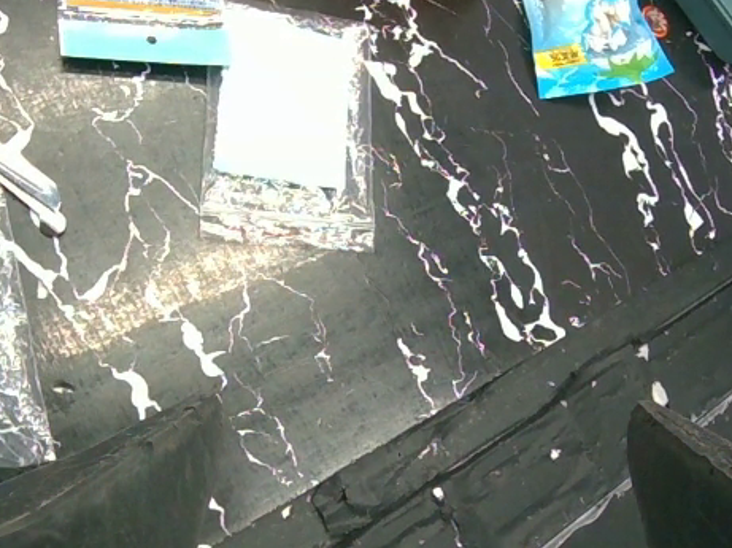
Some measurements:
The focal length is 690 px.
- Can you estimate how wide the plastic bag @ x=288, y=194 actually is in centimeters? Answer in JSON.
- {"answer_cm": 8.5}
